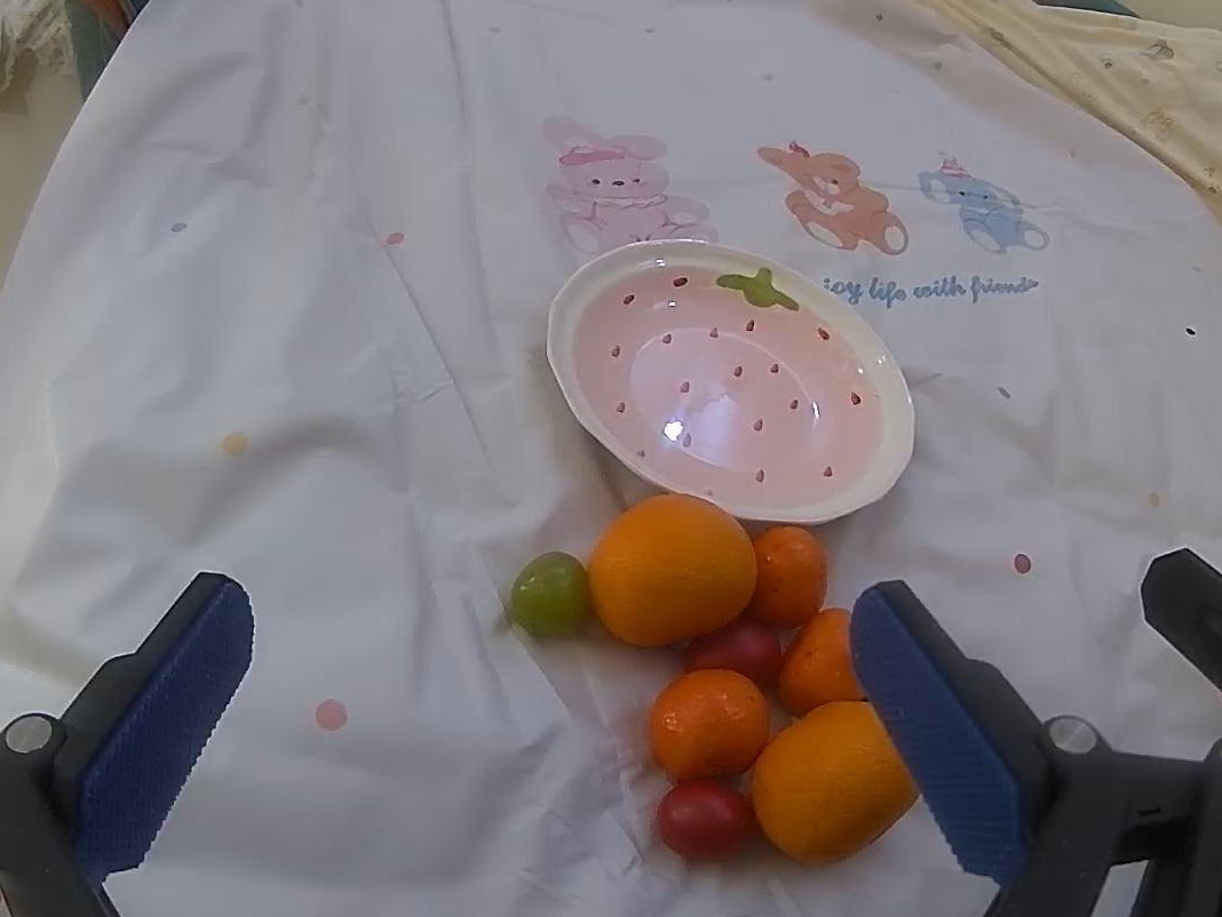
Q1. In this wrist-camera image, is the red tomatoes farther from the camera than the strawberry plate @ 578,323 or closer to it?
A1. closer

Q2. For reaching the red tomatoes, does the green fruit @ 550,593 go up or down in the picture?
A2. down

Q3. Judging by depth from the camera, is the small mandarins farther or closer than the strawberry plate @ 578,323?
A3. closer

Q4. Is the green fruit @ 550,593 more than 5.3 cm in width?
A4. no

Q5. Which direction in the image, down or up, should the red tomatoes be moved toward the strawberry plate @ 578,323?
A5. up

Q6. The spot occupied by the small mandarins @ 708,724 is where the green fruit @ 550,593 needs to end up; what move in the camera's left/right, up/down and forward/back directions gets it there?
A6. 5.4 cm to the right; 3.9 cm down; 3.6 cm back

